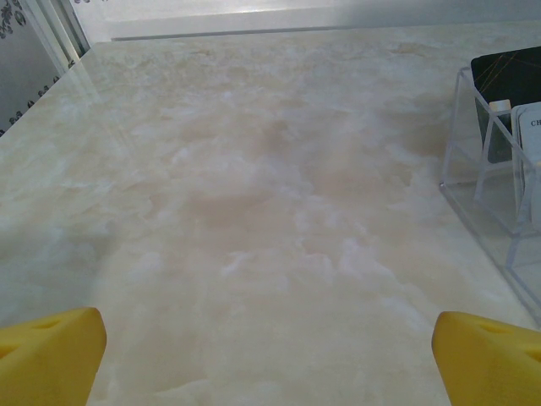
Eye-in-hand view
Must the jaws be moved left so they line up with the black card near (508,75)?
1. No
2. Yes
1
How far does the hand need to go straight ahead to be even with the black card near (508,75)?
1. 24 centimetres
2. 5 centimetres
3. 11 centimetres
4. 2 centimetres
3
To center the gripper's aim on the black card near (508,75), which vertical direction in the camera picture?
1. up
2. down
1
